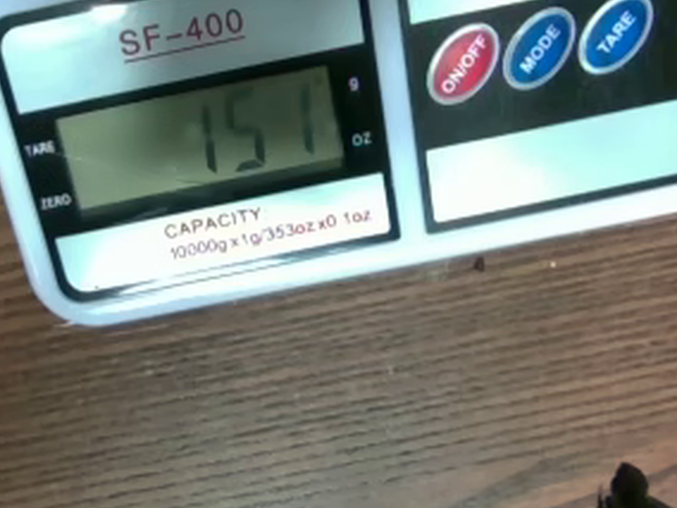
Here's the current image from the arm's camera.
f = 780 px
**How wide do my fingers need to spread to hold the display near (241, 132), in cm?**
About 1.8cm across.

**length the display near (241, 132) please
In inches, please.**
My estimate is 2.0in.

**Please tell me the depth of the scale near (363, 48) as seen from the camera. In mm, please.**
Maybe 142mm.

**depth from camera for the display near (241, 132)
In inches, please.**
The depth is 5.8in.

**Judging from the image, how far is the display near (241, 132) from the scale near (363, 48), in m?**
Roughly 0.027m in a straight line.

